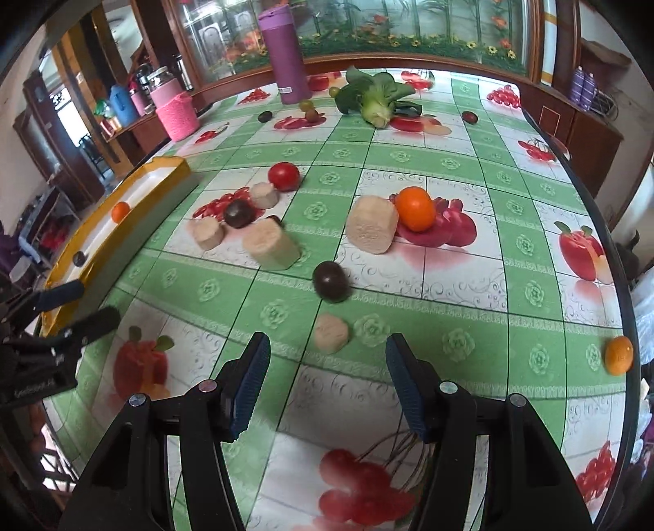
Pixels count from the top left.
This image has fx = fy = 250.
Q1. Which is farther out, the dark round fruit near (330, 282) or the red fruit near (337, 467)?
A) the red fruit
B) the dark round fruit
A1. B

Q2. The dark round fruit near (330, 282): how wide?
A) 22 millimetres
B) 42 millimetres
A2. A

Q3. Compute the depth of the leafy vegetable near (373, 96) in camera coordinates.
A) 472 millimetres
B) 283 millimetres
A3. B

